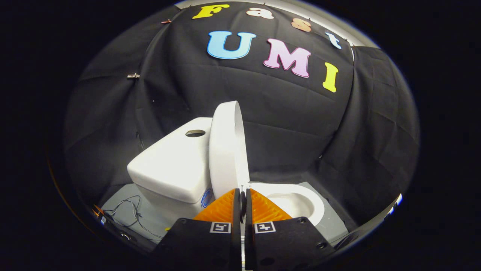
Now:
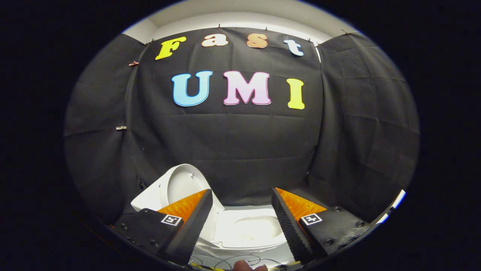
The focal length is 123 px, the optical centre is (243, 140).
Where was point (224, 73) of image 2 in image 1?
[268, 39]
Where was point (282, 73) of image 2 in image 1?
[322, 56]
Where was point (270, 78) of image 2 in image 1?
[311, 56]
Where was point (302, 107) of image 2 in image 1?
[334, 90]
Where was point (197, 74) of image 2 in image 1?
[239, 34]
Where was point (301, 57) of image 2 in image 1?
[339, 49]
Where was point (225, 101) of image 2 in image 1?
[265, 63]
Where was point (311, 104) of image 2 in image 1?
[341, 91]
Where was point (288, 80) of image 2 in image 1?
[325, 63]
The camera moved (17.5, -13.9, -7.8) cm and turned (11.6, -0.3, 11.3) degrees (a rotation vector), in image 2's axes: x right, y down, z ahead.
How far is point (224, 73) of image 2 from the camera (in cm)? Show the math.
In image 1: (268, 39)
Lens distortion: too large to triangulate
Estimated depth ≈ 80.0 cm
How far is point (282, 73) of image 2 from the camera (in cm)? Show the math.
In image 1: (322, 56)
Lens distortion: too large to triangulate
Estimated depth ≈ 84.3 cm
